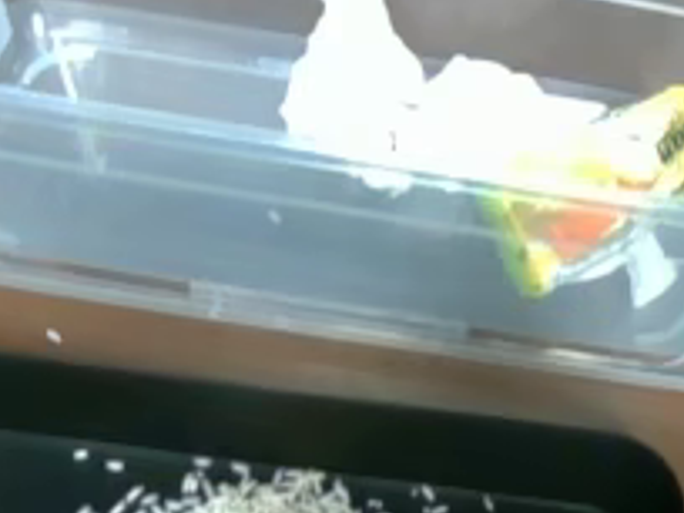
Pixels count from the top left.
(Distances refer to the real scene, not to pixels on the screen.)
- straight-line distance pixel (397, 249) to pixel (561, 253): 5.7 cm
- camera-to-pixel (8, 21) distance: 46.7 cm
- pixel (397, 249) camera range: 37.8 cm
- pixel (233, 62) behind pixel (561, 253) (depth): 12.9 cm
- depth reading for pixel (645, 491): 35.0 cm
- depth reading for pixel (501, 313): 39.8 cm
